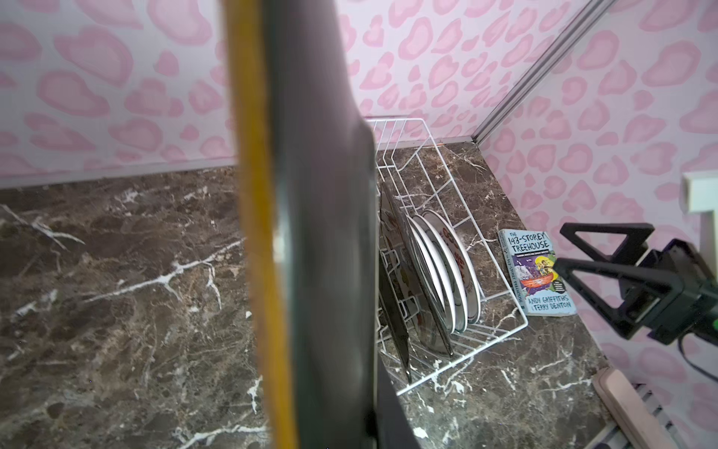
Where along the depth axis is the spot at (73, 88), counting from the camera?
0.355 meters from the camera.
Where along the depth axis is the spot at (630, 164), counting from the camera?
0.559 meters from the camera.
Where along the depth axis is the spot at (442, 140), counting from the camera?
0.783 meters from the camera.
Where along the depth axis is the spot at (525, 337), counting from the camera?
0.556 meters from the camera.
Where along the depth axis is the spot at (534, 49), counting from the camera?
0.613 meters from the camera.
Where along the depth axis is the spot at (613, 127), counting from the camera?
0.573 meters from the camera.
